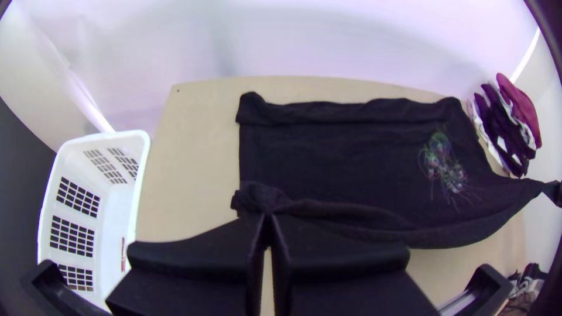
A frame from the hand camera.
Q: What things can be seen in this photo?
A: Dark garment, white basket, stack of folded clothes, gripper
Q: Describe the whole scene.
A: A dark garment with a colorful printed design is spread out in front of a black gripper. A white plastic basket with slotted holes is on the left, and a small stack of folded clothes in maroon, purple and other colors is on the right. Pale, whitish material surrounds the area in the background.
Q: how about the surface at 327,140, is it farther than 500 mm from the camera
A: no
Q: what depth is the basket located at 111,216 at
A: 541 mm
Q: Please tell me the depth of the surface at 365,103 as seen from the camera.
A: 401 mm
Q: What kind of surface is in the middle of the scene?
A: It is a flat, light tan surface that looks like a tabletop.
